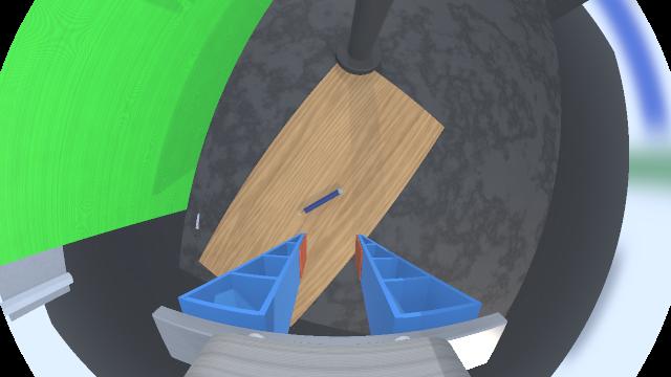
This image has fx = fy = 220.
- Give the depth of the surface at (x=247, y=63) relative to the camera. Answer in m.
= 0.373
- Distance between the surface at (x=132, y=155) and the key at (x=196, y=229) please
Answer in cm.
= 29.8
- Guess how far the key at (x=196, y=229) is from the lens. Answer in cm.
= 38.7
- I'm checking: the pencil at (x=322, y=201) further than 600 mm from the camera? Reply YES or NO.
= NO
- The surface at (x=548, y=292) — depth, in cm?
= 114.2
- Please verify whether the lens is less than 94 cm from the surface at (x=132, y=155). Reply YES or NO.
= YES
